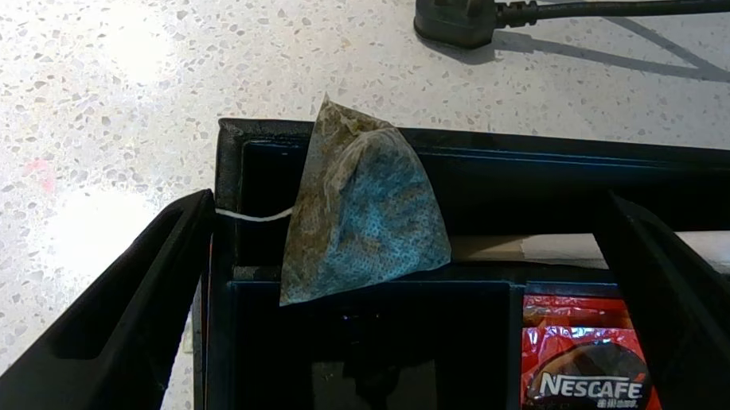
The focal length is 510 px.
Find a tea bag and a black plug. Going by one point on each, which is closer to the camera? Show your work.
Tea bag: at (367, 230), depth ≈ 11.1 cm
Black plug: at (455, 4), depth ≈ 25.0 cm
Comparison: 11.1 < 25.0
Closer: tea bag
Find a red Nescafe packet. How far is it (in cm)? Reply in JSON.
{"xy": [590, 399], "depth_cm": 17.0}
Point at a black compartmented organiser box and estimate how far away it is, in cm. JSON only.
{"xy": [519, 184], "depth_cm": 14.9}
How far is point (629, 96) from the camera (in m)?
0.276
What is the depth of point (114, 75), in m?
0.231
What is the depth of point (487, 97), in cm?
26.2
